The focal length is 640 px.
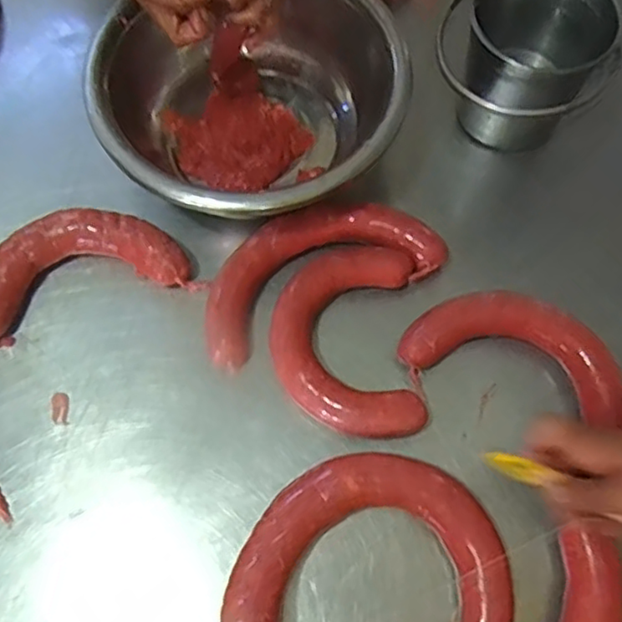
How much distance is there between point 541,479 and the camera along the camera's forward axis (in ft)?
1.542

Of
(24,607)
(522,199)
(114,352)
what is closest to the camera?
(24,607)

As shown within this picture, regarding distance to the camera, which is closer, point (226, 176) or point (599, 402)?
point (599, 402)

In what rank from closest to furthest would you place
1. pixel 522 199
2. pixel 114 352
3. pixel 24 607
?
pixel 24 607 < pixel 114 352 < pixel 522 199

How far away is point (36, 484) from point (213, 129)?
0.376 m

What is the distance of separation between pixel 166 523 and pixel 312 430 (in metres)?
0.148

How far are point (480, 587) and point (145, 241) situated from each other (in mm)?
410

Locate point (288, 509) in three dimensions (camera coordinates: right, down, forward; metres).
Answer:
(-0.017, 0.156, 0.505)

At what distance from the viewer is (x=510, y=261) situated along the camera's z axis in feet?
2.327

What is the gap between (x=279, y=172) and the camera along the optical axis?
65.8 cm

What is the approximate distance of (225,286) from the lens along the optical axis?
0.578m

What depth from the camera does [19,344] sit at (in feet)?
1.942

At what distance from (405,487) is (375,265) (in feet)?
0.640

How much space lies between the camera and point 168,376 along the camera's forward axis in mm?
581

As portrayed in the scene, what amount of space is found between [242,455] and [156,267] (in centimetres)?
18.8

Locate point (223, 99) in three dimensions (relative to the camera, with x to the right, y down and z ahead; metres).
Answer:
(-0.091, -0.221, 0.672)

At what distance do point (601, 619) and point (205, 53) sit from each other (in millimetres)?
578

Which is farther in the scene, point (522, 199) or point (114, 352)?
point (522, 199)

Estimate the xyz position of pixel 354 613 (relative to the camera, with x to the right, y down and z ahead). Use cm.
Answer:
(3.5, 24.0, 51.0)

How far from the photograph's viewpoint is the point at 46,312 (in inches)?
23.68

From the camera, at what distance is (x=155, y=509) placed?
1.817ft

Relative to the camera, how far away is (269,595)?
1.552 feet

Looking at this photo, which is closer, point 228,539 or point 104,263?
point 228,539
